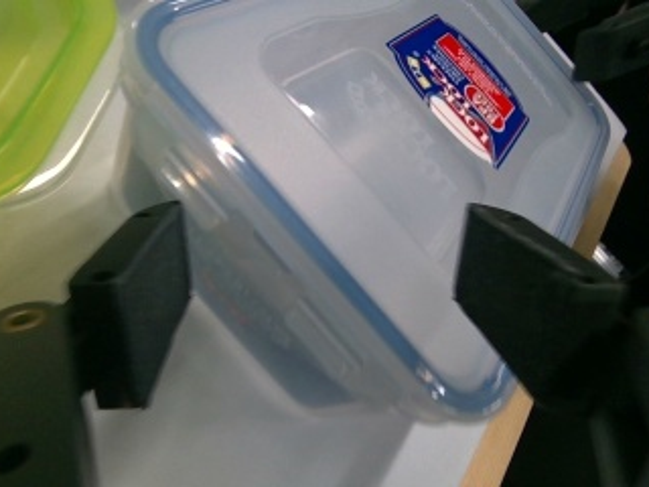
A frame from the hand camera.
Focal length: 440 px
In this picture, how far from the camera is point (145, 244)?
About 8.3 cm

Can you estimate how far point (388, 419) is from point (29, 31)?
About 19.1 cm

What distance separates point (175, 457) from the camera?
About 12.2 cm

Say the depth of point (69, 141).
About 14.2 cm

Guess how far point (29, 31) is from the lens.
About 14.7 cm

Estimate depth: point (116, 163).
About 14.8 cm

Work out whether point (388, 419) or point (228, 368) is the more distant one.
Point (388, 419)

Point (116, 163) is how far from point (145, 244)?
About 8.1 cm

